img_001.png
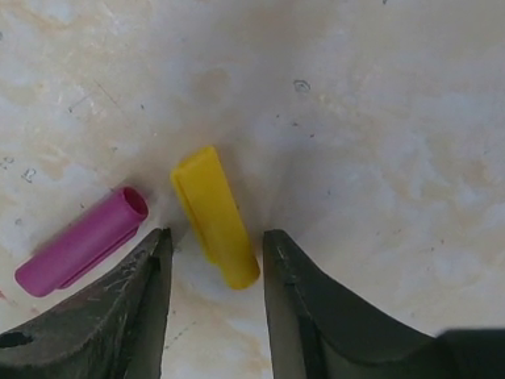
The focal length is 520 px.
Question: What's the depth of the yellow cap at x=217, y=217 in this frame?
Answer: That's 14.0 cm.

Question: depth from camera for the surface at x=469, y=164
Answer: The surface at x=469, y=164 sits about 14.4 cm away.

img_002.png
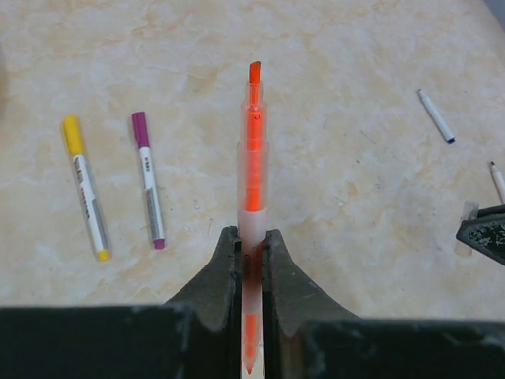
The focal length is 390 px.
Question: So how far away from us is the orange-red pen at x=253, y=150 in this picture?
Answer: Somewhere near 11.3 cm.

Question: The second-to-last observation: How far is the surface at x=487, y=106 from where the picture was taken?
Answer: It's roughly 13.7 cm from the lens.

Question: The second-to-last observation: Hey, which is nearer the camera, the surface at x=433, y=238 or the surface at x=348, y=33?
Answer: Closer: the surface at x=348, y=33

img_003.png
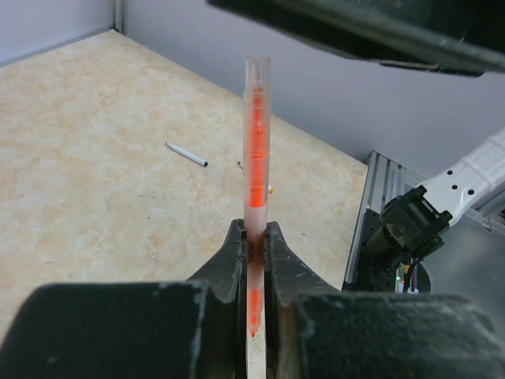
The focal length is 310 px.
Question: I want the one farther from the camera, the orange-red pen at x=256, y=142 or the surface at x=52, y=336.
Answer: The orange-red pen at x=256, y=142 is further away.

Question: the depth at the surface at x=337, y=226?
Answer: Close to 55.8 cm.

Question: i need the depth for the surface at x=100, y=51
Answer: Depth: 67.5 cm.

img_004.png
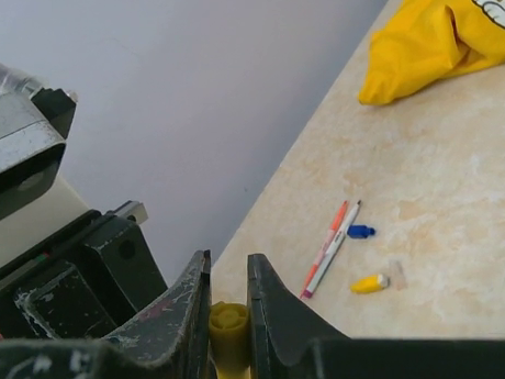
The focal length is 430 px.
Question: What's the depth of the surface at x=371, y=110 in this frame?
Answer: Looks like 63.3 cm.

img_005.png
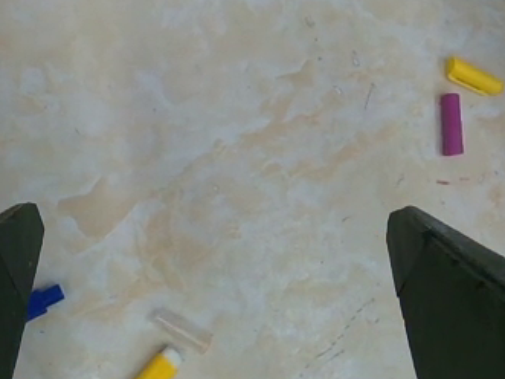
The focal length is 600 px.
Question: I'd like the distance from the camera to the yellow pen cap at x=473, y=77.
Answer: Estimated at 40.1 cm.

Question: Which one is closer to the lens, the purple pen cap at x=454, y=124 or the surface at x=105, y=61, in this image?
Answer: Closer: the surface at x=105, y=61

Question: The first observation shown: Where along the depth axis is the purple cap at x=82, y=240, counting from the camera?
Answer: 14.0 cm or so.

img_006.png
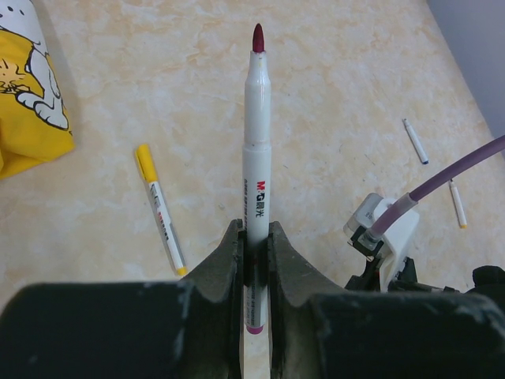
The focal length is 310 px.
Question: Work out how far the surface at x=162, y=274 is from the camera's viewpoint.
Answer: Maybe 30.7 cm.

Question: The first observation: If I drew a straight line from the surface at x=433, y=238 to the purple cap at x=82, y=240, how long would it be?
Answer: Around 10.1 cm.

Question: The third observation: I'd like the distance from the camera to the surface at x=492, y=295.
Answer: The depth is 56.1 cm.

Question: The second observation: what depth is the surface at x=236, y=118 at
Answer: Somewhere near 42.5 cm.

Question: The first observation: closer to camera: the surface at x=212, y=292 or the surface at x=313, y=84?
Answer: The surface at x=313, y=84 is the nearer one.

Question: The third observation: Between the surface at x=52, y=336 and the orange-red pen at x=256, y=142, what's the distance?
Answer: ~8.5 cm

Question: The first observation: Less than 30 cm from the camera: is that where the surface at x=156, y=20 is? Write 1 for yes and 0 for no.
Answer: 1

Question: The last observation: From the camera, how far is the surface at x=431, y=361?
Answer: That's 3.0 cm.

